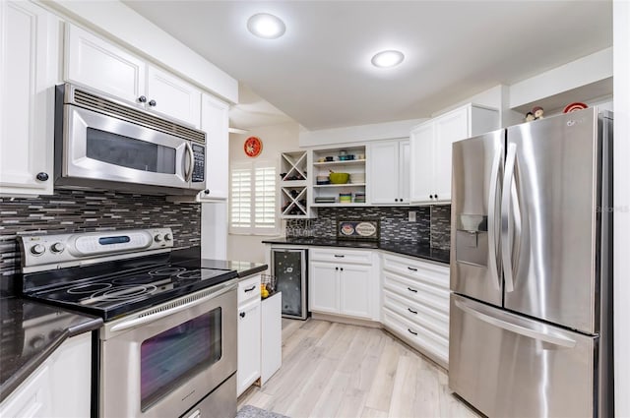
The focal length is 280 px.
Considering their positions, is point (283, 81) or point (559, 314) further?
point (283, 81)

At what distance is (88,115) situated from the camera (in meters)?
1.29

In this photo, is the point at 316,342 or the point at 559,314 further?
the point at 316,342

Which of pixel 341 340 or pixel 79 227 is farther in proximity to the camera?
pixel 341 340

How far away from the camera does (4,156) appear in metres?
1.10

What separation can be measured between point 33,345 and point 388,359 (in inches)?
95.2

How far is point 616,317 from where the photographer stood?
4.29ft

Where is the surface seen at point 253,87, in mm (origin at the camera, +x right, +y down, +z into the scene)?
(-543, -1078, 2508)

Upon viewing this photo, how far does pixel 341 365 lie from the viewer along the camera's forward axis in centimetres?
241

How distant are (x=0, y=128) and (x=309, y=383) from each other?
2.28 metres

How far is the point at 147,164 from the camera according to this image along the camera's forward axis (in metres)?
1.58

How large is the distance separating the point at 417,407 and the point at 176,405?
1.50 meters

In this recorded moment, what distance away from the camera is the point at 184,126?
1836 mm

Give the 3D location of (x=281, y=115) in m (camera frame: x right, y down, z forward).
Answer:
(-0.46, -1.27, 3.86)

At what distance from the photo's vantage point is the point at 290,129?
4.21 meters

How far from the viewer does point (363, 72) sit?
2254 mm

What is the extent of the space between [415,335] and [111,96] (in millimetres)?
2825

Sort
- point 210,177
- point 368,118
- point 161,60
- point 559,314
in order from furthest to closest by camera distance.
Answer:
1. point 368,118
2. point 210,177
3. point 161,60
4. point 559,314

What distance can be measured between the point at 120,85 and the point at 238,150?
3078 mm

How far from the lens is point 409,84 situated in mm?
2455

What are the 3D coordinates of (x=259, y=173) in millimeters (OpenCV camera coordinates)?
(-864, -551, 4414)

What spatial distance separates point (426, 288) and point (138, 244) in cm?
222

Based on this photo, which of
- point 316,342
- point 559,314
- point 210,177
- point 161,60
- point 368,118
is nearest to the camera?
point 559,314
